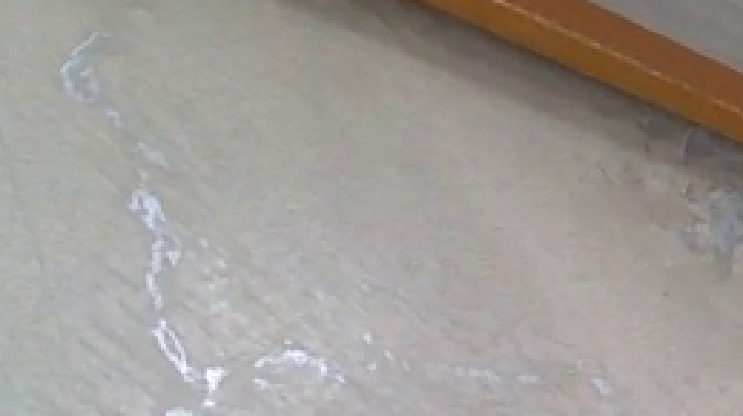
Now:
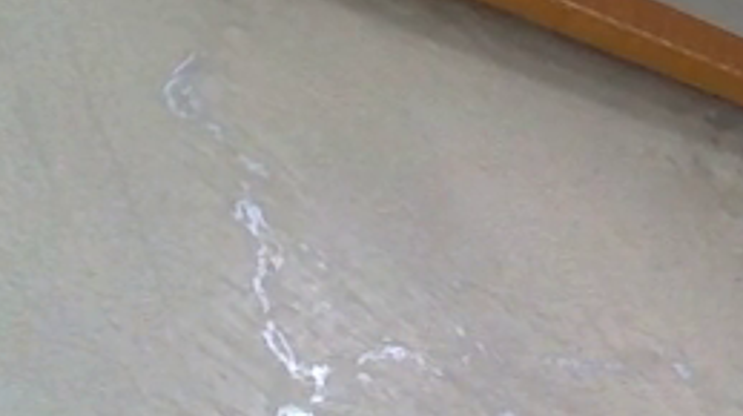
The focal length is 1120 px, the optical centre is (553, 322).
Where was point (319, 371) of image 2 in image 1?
[213, 374]
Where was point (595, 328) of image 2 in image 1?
[511, 338]
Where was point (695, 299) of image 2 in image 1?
[619, 312]
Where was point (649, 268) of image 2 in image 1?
[572, 278]
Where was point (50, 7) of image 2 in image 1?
out of view
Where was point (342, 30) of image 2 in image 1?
[258, 17]
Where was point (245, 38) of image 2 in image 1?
[152, 21]
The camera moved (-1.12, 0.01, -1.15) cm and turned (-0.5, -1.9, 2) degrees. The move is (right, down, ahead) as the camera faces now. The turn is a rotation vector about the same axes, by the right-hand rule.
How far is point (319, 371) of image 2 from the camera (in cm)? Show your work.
Match in image 1: (213, 374)
Lens distortion: small
Corrected for the turn = (213, 374) rotated by (0.5, 1.9, -2) degrees = (255, 375)
Disparity in x = 255 - 319 = -64 px
Pixels from centre = 255 - 553 = -298 px
Depth = (focal length × move right - pixels from centre × move ahead) / disparity = (1120 × (-1.12) - (-298) × (-1.15)) / (-64) = (-1254.4 - 342.7) / (-64) = -1597.1 / (-64) = 25.0 cm
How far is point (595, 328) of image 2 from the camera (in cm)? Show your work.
Match in image 1: (511, 338)
Lens distortion: small
Corrected for the turn = (511, 338) rotated by (0.5, 1.9, -2) degrees = (549, 329)
Disparity in x = 549 - 595 = -46 px
Pixels from centre = 549 - 553 = -4 px
Depth = (focal length × move right - pixels from centre × move ahead) / disparity = (1120 × (-1.12) - (-4) × (-1.15)) / (-46) = (-1254.4 - 4.6) / (-46) = -1259 / (-46) = 27.4 cm
